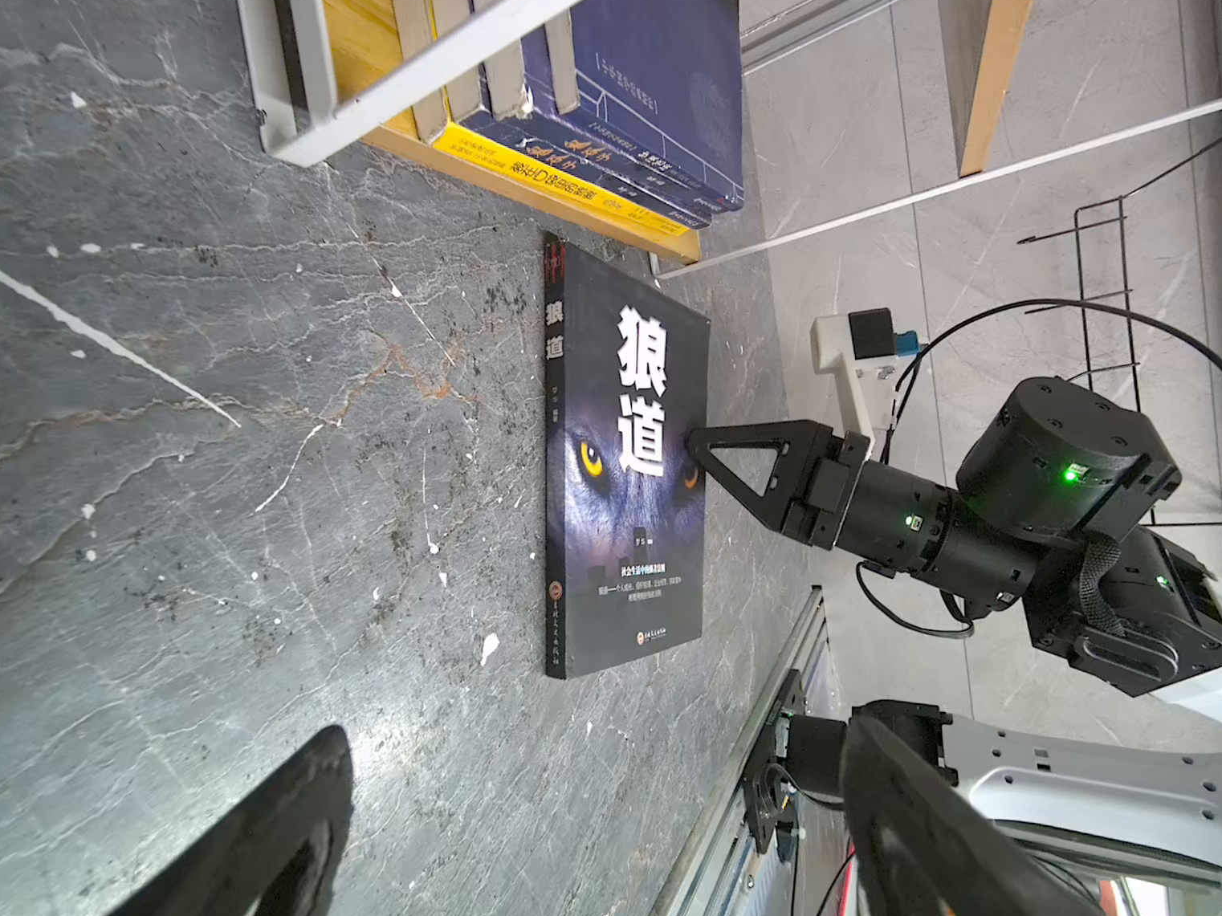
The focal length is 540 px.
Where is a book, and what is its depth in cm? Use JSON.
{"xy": [625, 344], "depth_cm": 31.7}
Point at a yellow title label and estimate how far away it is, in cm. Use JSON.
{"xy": [459, 140], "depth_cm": 17.7}
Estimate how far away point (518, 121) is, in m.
0.17
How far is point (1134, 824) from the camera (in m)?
0.38
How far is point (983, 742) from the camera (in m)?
0.43
